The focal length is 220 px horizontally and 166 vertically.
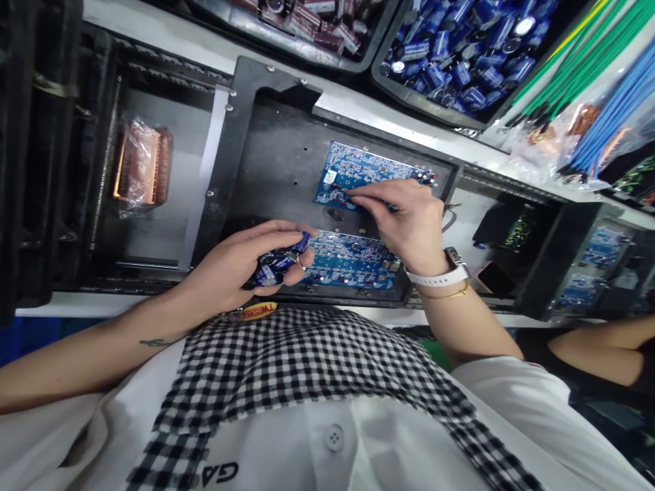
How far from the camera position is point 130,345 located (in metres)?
0.151

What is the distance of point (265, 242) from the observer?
0.558ft

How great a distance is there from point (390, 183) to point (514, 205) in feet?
1.382

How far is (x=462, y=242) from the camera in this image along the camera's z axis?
1.787 ft

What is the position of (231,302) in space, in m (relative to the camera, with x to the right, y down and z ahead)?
(-0.082, 0.065, 0.176)

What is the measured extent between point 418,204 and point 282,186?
0.143 meters

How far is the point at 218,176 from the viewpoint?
177mm

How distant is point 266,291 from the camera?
18.2cm

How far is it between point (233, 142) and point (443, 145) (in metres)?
0.275

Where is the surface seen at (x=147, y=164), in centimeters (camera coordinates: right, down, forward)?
(-22.8, -13.7, 24.9)

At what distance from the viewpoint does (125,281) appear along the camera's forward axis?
9.32 inches

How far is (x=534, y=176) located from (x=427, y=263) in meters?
0.306

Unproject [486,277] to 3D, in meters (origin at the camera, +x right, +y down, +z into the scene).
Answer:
(0.402, 0.110, 0.605)

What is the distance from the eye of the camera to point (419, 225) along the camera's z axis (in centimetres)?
22.3

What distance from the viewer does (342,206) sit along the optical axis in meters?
0.274

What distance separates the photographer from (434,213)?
0.219 metres

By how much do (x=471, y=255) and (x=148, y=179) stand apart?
668mm

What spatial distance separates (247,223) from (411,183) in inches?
7.40
